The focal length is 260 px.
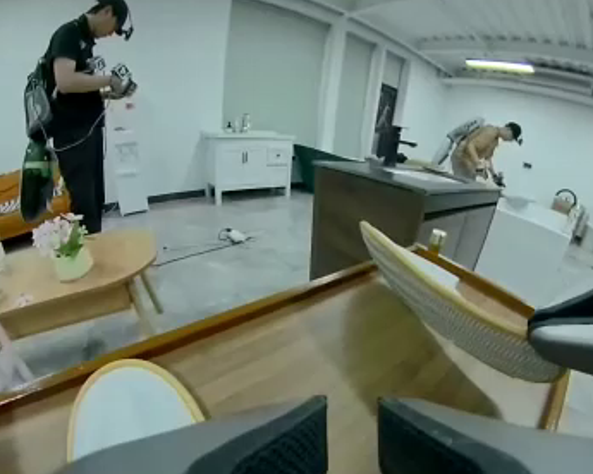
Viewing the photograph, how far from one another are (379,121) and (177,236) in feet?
13.745

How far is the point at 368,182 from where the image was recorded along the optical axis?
0.760 metres

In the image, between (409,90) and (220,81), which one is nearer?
(220,81)

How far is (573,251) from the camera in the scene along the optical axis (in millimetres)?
2432

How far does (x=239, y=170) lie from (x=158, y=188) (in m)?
0.971

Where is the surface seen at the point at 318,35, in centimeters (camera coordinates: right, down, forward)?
(20.3, -295.0, 339.4)

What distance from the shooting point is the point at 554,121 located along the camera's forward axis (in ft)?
10.707

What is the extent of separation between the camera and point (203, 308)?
1328 mm

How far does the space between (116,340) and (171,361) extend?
47.54 inches

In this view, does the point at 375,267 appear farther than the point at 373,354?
Yes

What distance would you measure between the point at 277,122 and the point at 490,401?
3883 mm

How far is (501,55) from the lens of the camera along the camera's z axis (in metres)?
3.132

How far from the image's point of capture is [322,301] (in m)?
0.295

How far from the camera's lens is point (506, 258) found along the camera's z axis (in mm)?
1536

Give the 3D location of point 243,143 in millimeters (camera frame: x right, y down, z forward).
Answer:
(-610, -1051, 2941)

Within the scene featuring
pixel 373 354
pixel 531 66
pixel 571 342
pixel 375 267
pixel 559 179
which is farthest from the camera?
pixel 559 179

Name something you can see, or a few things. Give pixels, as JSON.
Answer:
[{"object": "small coffee table", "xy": [50, 277]}]

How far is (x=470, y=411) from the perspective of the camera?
0.164 metres
